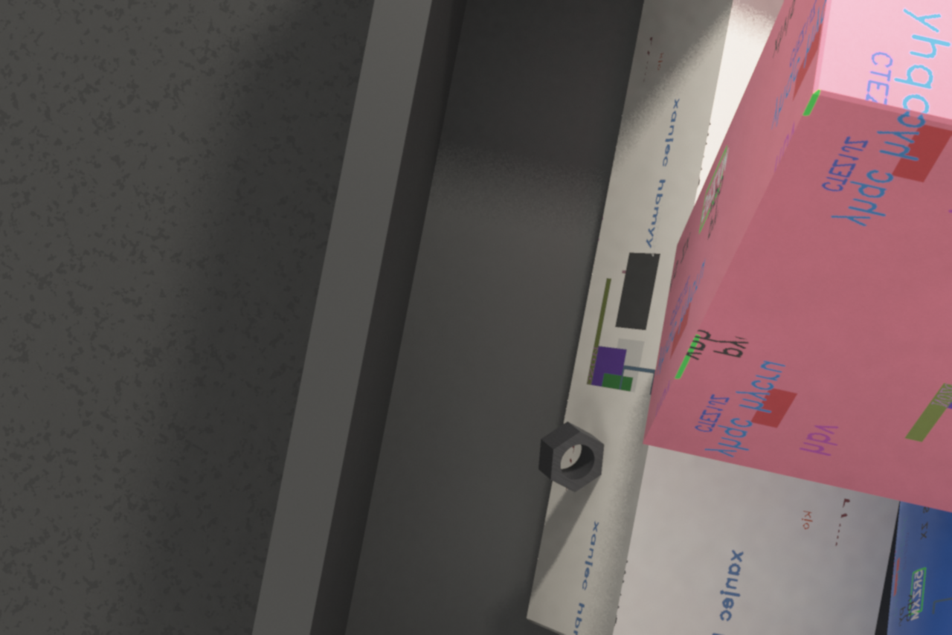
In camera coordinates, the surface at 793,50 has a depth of 0.578 m.
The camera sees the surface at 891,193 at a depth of 0.565 m.
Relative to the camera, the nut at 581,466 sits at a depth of 0.791 m.
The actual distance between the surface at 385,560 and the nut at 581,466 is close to 0.090 m.
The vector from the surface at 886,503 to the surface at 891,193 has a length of 0.233 m.
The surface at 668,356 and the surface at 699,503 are 0.089 m apart.
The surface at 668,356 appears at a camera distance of 0.688 m.
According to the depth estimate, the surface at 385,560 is 0.851 m from the camera.
